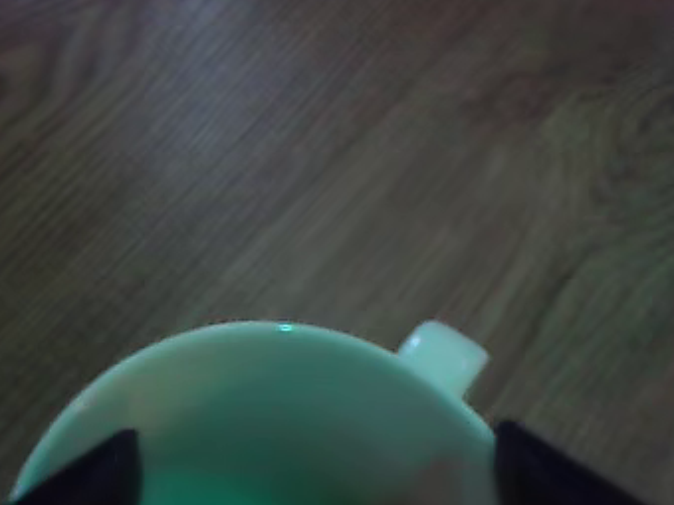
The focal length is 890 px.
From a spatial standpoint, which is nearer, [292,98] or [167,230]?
[167,230]

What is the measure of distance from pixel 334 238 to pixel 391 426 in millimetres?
124

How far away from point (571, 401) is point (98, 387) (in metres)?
0.15

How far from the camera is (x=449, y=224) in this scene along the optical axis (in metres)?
0.28

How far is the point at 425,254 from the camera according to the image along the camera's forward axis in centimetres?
27.5

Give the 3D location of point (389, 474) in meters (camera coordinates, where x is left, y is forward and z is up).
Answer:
(-0.009, 0.159, -0.039)

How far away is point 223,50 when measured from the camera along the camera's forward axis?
322 millimetres

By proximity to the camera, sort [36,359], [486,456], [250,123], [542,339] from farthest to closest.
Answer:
[250,123] → [542,339] → [36,359] → [486,456]

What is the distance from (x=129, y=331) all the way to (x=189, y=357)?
9.9 centimetres

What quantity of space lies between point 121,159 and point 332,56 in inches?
3.64

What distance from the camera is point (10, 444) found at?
0.705ft

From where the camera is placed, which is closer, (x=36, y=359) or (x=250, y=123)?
(x=36, y=359)

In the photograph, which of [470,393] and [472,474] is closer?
[472,474]

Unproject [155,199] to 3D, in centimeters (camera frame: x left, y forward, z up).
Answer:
(5.6, 27.2, 1.7)

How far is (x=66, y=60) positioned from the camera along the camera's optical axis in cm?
30.5

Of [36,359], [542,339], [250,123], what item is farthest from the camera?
[250,123]

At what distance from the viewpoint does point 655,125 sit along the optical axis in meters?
0.33

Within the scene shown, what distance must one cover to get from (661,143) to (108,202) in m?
0.19

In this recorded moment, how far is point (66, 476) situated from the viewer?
0.11 meters

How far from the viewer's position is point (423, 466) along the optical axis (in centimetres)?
15.3

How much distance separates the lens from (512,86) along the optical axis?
0.33m

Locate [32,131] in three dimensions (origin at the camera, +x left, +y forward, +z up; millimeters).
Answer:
(98, 282, 39)

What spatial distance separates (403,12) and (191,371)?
0.24m
